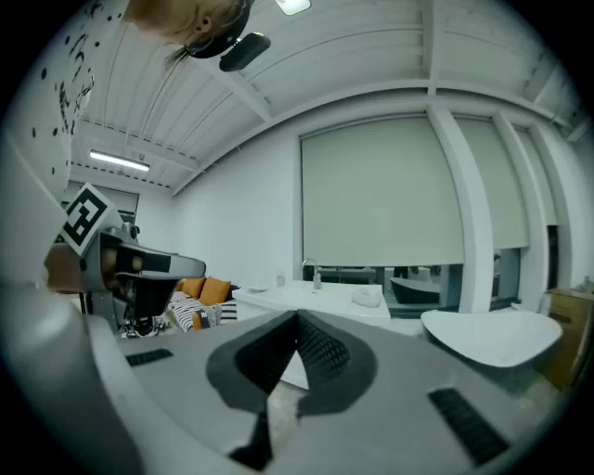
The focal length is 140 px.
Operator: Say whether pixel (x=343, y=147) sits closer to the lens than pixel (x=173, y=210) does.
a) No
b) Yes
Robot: b
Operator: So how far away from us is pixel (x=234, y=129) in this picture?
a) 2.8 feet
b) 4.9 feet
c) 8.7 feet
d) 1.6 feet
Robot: b
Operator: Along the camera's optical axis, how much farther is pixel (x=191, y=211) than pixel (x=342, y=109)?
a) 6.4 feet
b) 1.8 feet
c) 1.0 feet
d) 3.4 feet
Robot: d
